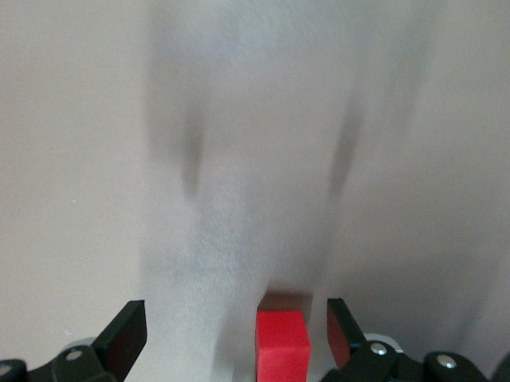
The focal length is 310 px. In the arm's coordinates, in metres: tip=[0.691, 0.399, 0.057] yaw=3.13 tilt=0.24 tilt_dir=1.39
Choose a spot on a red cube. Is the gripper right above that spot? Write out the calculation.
Red cube: at (281, 344)
Going straight down, the gripper lands at: (243, 251)
Offset right in the picture ≈ 0.027 m
Offset up in the picture ≈ -0.047 m
Picture right, in the arm's axes = (cos(yaw), sin(yaw)) = (cos(3.13), sin(3.13)) = (-1.000, 0.012)
Picture up, in the arm's axes = (-sin(yaw), cos(yaw)) = (-0.012, -1.000)
Move = offset right × picture right + offset up × picture up = 0.027 × (-1.000, 0.012) + (-0.047) × (-0.012, -1.000) = (-0.026, 0.047) m
Goal = tip + move = (0.691, 0.399) + (-0.026, 0.047) = (0.665, 0.446) m
Distance to move = √((-0.026)² + 0.047²) = 0.054 m
Lined up (within 0.02 m)? 0.054 ≥ 0.02, so no
